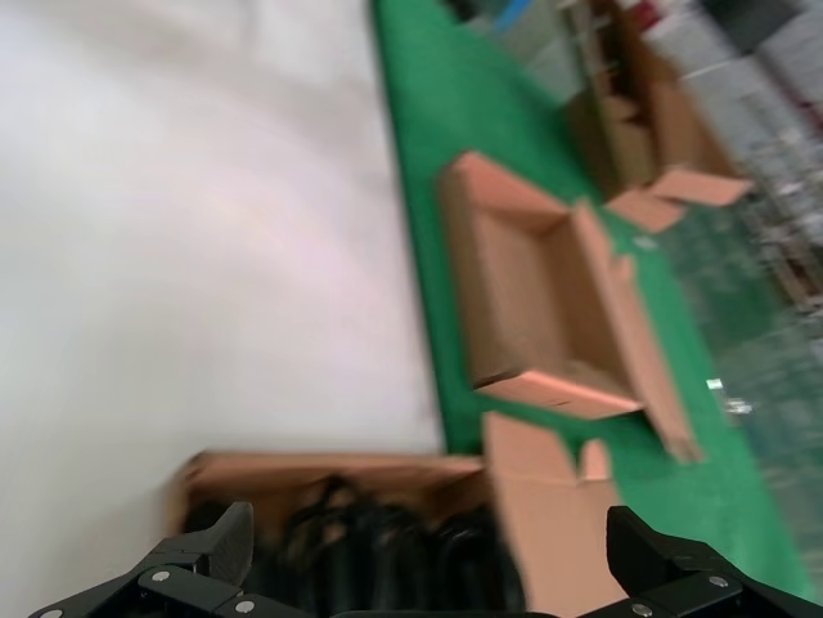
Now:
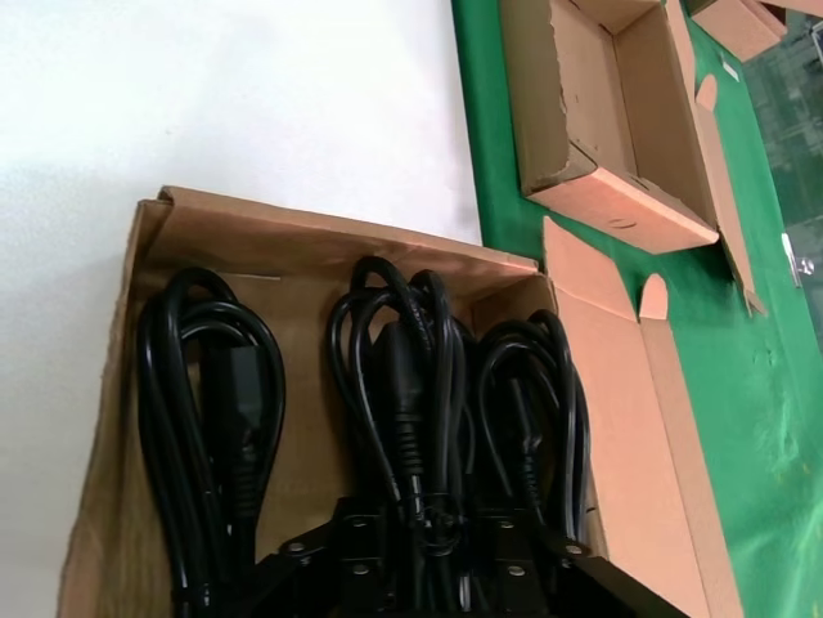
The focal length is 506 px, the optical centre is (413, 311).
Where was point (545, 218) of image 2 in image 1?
[490, 413]
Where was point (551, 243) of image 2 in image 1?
[494, 437]
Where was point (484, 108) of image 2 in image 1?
[435, 319]
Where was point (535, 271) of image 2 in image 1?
[479, 467]
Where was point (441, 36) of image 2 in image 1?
[399, 262]
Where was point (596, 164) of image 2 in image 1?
[526, 364]
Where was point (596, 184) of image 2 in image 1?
[527, 381]
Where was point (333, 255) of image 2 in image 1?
[317, 476]
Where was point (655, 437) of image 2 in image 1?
[606, 597]
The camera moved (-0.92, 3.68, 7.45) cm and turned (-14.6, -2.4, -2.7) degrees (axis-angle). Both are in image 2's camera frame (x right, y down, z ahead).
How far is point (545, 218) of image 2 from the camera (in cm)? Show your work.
Match in image 1: (490, 413)
Lens distortion: small
Corrected for the turn = (490, 413) rotated by (14.6, 2.4, 2.7) degrees = (508, 287)
Disparity in y = 287 - 218 = 69 px
Pixels from centre = 287 - 311 = -24 px
Depth = (focal length × move down - pixels from centre × move ahead) / disparity = (506 × 3.68 - (-24) × 7.45) / 69 = (1862.08 - (-178.8)) / 69 = 2040.88 / 69 = 29.6 cm
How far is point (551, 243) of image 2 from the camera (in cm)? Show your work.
Match in image 1: (494, 437)
Lens distortion: small
Corrected for the turn = (494, 437) rotated by (14.6, 2.4, 2.7) degrees = (510, 310)
Disparity in y = 310 - 243 = 67 px
Pixels from centre = 310 - 311 = -1 px
Depth = (focal length × move down - pixels from centre × move ahead) / disparity = (506 × 3.68 - (-1) × 7.45) / 67 = (1862.08 - (-7.45)) / 67 = 1869.53 / 67 = 27.9 cm
